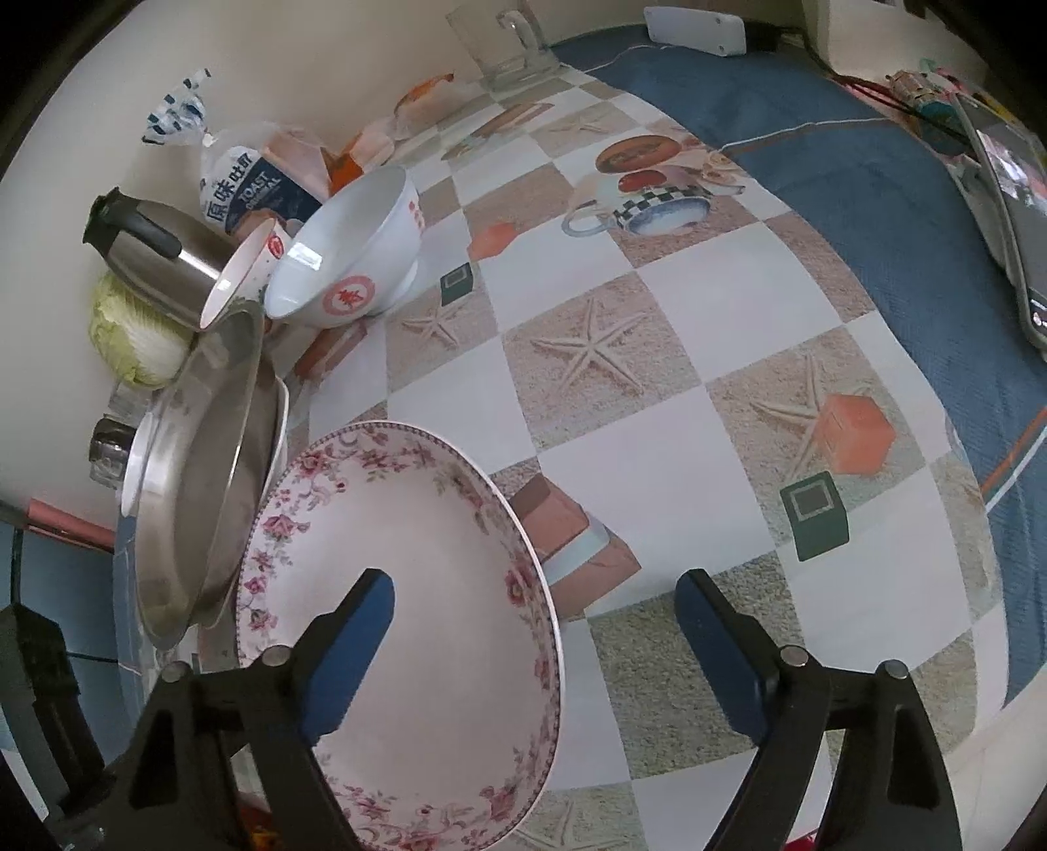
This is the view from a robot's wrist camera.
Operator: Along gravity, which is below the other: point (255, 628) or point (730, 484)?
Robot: point (730, 484)
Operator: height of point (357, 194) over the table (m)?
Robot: 0.048 m
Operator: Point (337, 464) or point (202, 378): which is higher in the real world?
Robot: point (202, 378)
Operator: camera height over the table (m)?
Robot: 0.131 m
